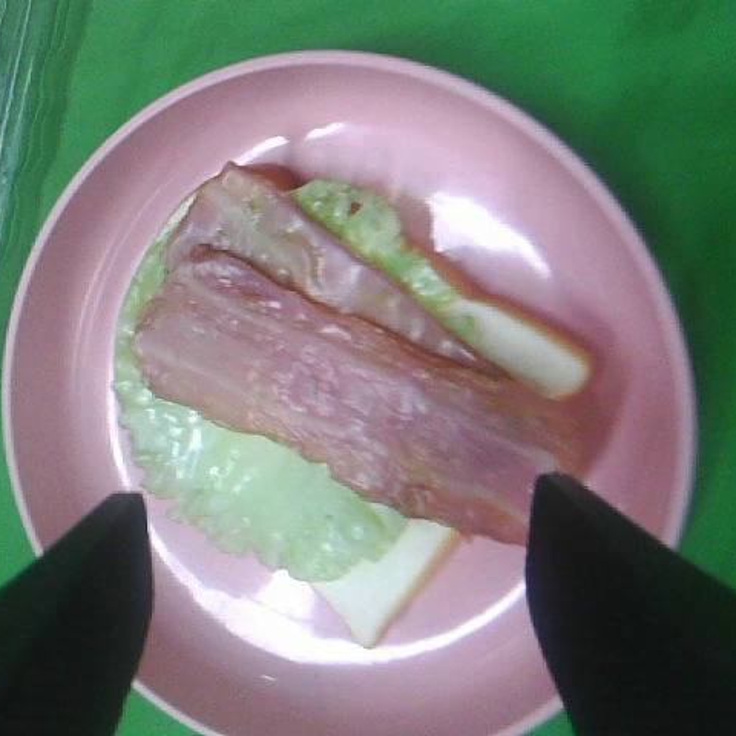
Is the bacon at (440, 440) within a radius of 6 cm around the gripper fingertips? Nope.
